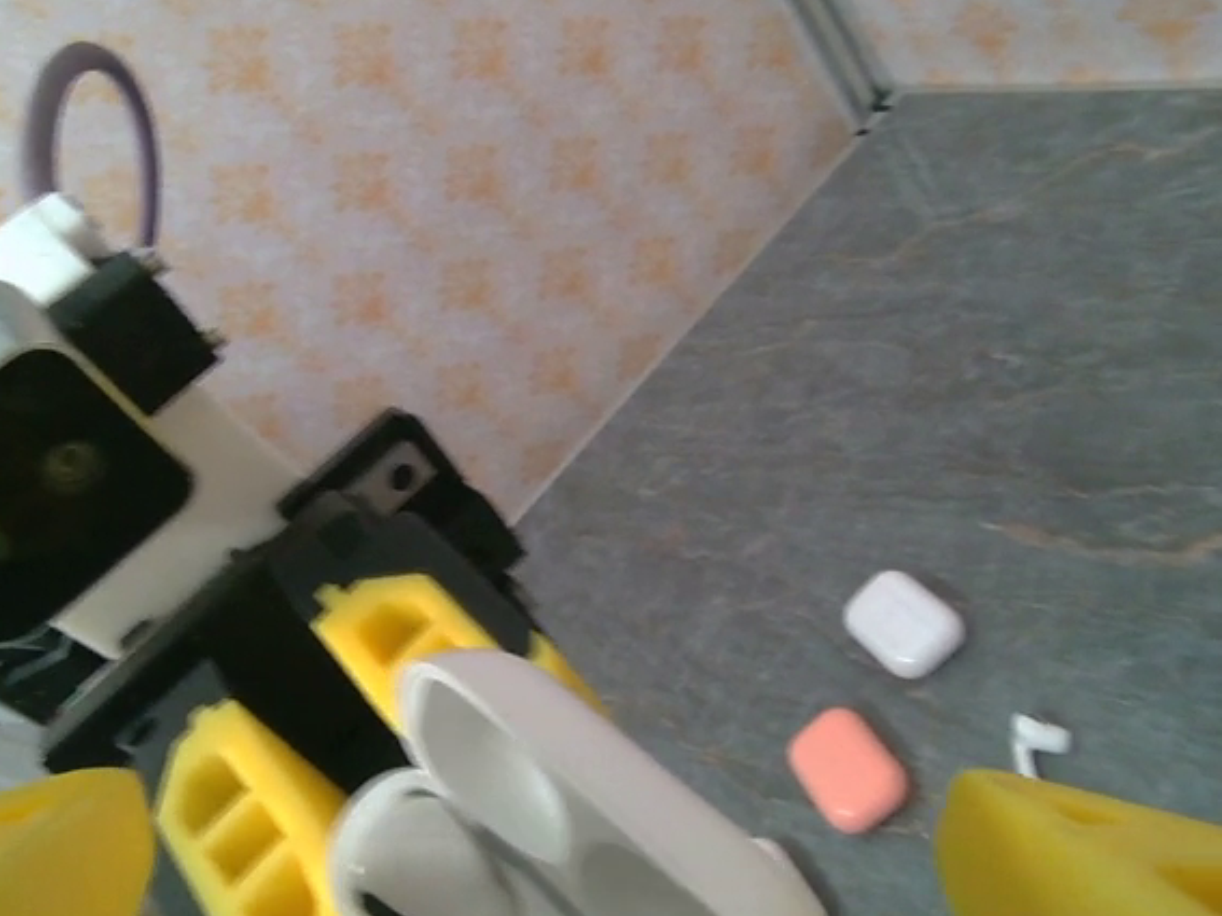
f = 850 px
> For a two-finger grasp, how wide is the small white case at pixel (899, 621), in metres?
0.057 metres.
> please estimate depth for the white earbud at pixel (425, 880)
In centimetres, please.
9.9 centimetres.
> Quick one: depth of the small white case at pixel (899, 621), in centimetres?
43.8 centimetres.
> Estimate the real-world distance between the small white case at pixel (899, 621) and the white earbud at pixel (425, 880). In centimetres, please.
39.5 centimetres.
